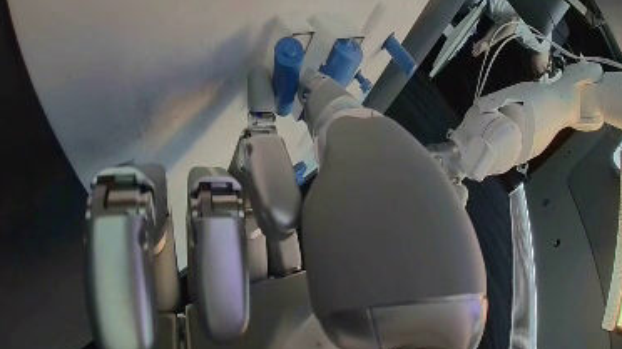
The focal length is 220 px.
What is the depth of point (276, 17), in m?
0.114
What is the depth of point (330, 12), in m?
0.142
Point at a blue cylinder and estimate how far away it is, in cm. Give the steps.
Location: (343, 60)
Opposite edges: (329, 52), (357, 68)
Size in the image = sqrt((357 - 329)^2 + (68 - 52)^2) = 32 px
Actual size ≈ 2.1 cm
Depth = focal length * actual size / size in the image = 220 * 2.1 / 32 = 14.4 cm
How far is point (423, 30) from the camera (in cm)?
38.3
